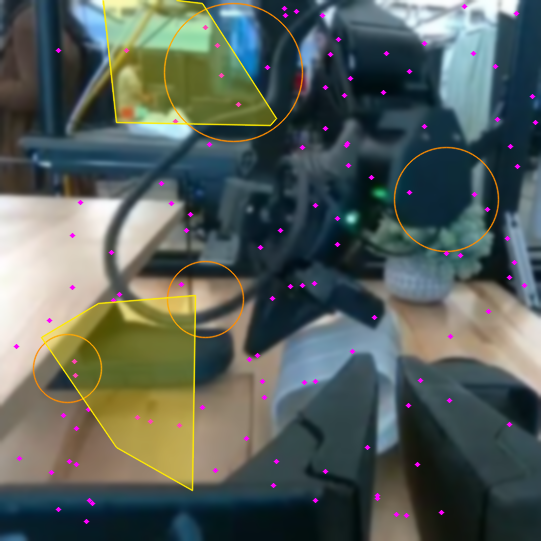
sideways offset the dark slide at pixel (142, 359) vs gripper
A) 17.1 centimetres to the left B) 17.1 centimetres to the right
A
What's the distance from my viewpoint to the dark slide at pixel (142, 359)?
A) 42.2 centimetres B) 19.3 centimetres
A
